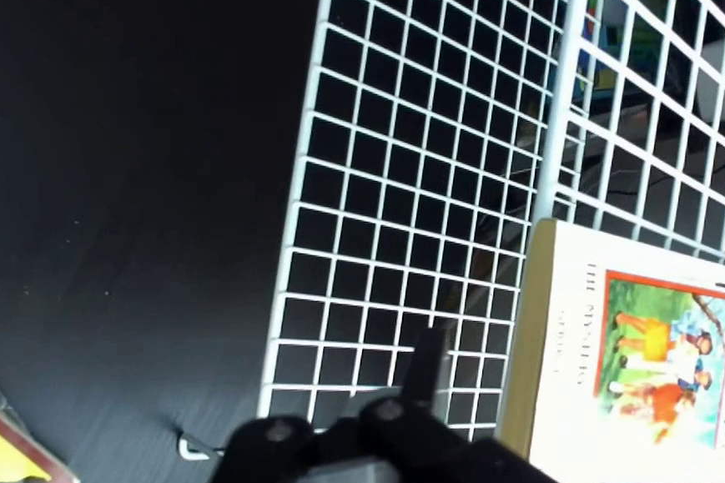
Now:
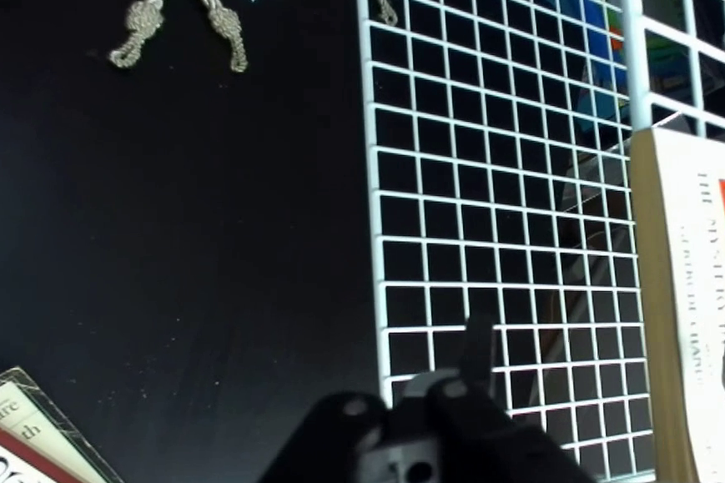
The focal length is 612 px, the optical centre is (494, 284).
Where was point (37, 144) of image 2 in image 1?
out of view
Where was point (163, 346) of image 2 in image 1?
[55, 248]
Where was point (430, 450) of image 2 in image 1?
on the gripper
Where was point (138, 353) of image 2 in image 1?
[26, 250]
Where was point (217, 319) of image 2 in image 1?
[119, 231]
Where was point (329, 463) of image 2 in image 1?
on the gripper
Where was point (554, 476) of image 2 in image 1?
on the gripper
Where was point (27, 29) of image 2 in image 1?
out of view
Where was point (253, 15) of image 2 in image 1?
out of view
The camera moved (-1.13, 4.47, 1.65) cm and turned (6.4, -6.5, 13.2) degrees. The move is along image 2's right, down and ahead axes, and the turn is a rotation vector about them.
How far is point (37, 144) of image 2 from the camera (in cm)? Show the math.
Same point in image 1: out of view, so can't triangulate
Depth by eye ≈ 41.7 cm
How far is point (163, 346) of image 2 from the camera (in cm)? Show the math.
Same point in image 1: (55, 248)
Lens distortion: small
Without the rotation = (55, 248) rotated by (-6.4, 6.5, -13.2) degrees = (160, 403)
Parallax in y = 403 - 346 = 57 px
Pixels from centre = 403 - 284 = 119 px
Depth = (focal length × move down - pixels from centre × move ahead) / parallax = (612 × 4.47 - 119 × 1.65) / 57 = (2735.64 - 196.35) / 57 = 2539.29 / 57 = 44.5 cm
